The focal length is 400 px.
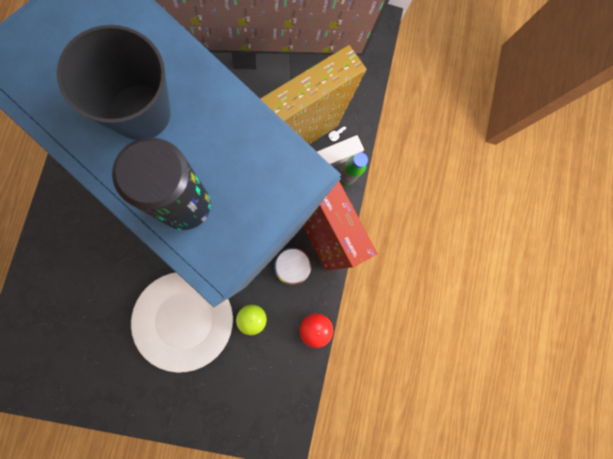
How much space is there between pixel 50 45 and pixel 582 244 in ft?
7.242

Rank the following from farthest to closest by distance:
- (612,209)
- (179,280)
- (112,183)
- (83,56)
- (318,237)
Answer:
(612,209) → (179,280) → (318,237) → (112,183) → (83,56)

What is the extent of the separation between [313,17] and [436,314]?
4.630ft

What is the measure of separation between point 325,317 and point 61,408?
1.963ft

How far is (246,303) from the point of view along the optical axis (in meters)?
0.919

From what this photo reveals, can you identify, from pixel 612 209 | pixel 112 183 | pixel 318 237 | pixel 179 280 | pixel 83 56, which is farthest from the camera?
pixel 612 209

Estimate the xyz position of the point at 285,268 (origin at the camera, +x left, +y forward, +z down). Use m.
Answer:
(0.048, 0.904, 0.088)

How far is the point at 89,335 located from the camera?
2.863ft

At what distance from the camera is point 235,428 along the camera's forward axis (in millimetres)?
884

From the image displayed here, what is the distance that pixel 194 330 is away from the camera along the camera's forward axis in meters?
0.895

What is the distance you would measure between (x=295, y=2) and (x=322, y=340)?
0.680 metres

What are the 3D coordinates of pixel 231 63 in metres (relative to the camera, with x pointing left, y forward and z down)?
(0.186, 0.974, -0.410)

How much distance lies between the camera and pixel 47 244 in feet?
2.904

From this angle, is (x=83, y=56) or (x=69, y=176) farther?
(x=69, y=176)

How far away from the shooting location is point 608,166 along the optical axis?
197.8cm

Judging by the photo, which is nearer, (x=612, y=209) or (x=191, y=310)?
(x=191, y=310)

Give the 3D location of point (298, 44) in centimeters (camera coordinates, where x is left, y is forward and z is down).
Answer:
(1.8, 86.5, -40.4)

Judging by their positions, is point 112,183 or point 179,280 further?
point 179,280

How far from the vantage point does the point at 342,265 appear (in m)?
0.742

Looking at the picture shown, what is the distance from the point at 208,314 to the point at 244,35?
24.09 inches

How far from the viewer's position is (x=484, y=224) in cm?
186.6

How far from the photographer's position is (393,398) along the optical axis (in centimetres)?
172.1

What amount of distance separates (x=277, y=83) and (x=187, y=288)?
0.542 metres
